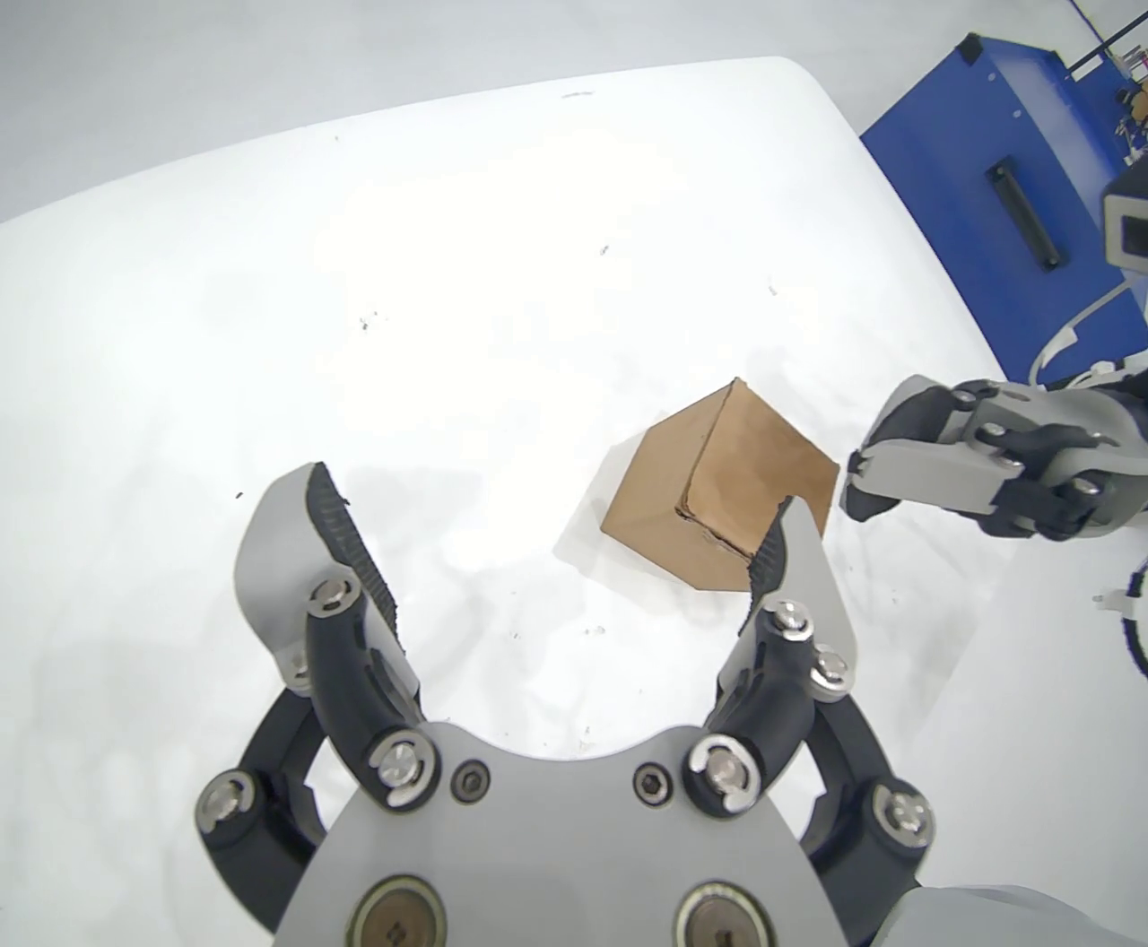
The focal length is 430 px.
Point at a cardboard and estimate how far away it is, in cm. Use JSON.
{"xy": [707, 478], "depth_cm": 19.9}
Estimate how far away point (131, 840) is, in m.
0.16
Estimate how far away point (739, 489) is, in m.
0.20
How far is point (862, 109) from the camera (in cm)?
190.6
